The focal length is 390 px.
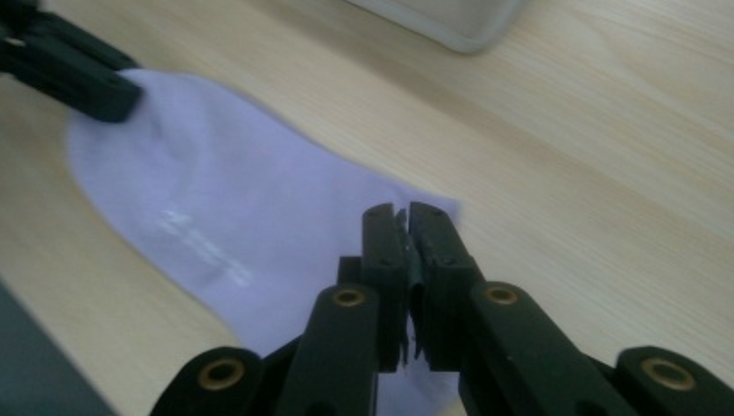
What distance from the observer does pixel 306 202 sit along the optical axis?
16.6 centimetres

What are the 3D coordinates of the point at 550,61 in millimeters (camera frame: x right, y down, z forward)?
(84, -67, 175)

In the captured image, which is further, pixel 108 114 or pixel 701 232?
pixel 108 114

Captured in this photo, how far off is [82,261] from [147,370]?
6.0 cm

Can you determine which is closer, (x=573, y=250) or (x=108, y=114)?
(x=573, y=250)

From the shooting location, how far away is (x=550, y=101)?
0.554 feet

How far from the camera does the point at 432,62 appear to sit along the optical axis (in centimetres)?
18.2

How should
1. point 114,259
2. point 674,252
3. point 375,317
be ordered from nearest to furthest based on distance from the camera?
point 375,317 < point 674,252 < point 114,259

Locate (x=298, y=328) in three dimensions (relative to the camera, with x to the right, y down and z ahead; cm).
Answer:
(-2.7, 4.7, 14.9)

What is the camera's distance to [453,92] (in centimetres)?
17.6

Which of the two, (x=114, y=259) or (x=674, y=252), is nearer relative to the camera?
(x=674, y=252)

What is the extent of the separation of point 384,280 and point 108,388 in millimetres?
142

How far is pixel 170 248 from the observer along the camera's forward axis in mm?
167

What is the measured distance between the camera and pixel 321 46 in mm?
193

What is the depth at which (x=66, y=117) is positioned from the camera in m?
0.197

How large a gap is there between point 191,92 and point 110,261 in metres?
0.087

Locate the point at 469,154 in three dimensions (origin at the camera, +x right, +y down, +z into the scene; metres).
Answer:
(0.044, -0.023, 0.165)

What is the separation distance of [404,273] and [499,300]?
18 millimetres

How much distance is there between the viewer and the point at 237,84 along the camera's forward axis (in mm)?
191

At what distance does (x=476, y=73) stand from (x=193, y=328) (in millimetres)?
165

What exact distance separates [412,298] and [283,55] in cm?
15.6

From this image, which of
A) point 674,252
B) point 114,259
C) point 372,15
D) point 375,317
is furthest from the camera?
point 372,15

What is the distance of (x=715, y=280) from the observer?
0.455 feet
